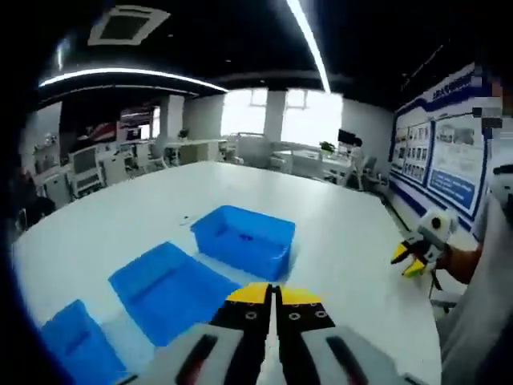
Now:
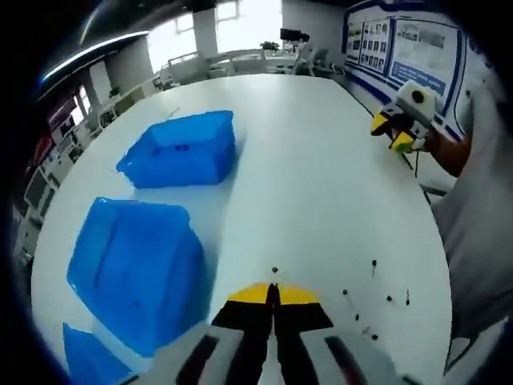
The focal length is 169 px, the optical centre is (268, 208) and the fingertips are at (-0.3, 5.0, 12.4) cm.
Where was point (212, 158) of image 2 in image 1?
[272, 261]
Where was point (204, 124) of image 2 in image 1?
[269, 226]
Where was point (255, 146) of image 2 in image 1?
[303, 258]
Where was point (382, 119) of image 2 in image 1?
[403, 249]
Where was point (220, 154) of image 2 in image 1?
[278, 260]
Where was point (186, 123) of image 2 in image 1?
[255, 219]
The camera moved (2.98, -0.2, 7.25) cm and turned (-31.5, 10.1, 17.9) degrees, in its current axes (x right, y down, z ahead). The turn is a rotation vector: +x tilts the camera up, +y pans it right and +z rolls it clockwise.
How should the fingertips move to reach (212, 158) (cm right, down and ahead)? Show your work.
Match in image 1: (272, 261)
Lens distortion: too large to triangulate
Depth ≈ 16.6 cm
Right of the camera ≈ -5.9 cm
Down from the camera ≈ -5.3 cm
Offset = (right, down, depth) - fingertips = (-5.9, -5.3, 16.6) - (-0.3, 5.0, 12.4) = (-5.6, -10.3, 4.2) cm
Between the fingers? no
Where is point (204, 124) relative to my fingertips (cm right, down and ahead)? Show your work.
Match in image 1: (269, 226)
Lens distortion: too large to triangulate
Depth ≈ 23.2 cm
Right of the camera ≈ -10.2 cm
Down from the camera ≈ -13.3 cm
Offset = (right, down, depth) - fingertips = (-10.2, -13.3, 23.2) - (-0.3, 5.0, 12.4) = (-9.9, -18.3, 10.8) cm
Between the fingers? no
